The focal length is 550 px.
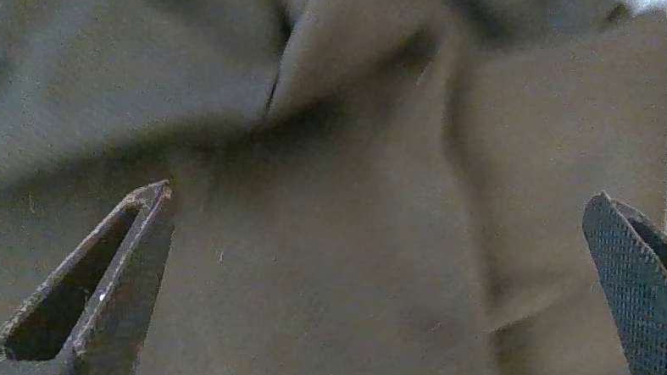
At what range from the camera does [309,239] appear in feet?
0.559

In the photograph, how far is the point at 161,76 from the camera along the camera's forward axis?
0.544ft

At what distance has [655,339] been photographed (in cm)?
8.6

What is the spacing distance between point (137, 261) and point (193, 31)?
9.4 centimetres

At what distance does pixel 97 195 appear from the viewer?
0.177 m

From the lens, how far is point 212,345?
166 millimetres

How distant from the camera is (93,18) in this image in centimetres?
16.5

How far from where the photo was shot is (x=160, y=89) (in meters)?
0.166

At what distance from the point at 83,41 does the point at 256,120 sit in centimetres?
5.7

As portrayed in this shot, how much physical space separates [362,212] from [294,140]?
0.032 m

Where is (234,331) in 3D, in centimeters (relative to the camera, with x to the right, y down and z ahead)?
(-3.1, 4.5, 16.6)

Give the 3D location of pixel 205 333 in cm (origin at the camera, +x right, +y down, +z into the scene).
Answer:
(-4.0, 4.5, 16.7)

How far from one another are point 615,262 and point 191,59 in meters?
0.127

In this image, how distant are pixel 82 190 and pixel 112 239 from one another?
9.4 centimetres

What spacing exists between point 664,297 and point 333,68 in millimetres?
111

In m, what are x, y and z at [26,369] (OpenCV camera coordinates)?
(-0.039, 0.023, 0.068)

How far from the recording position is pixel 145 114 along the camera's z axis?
0.543 feet

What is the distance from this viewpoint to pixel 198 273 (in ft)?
0.552
